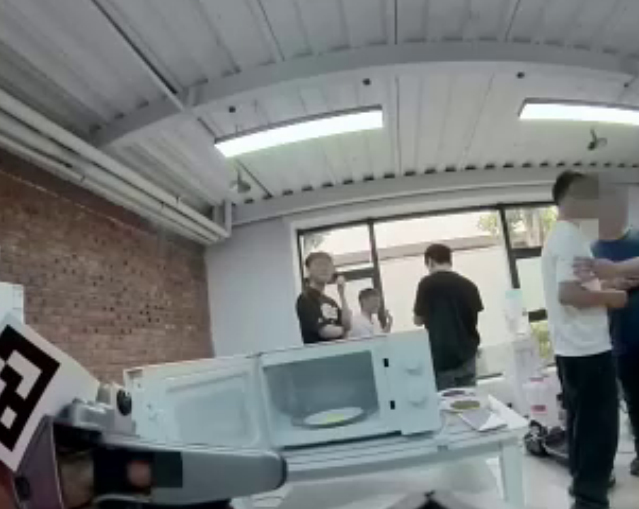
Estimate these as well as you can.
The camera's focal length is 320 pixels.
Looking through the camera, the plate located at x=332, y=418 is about 71 cm away.
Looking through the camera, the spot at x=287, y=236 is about 398 cm away.
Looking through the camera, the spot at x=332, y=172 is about 359 cm away.
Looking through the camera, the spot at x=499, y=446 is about 51 cm away.
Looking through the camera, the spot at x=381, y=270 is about 378 cm away.
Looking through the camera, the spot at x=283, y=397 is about 82 cm away.
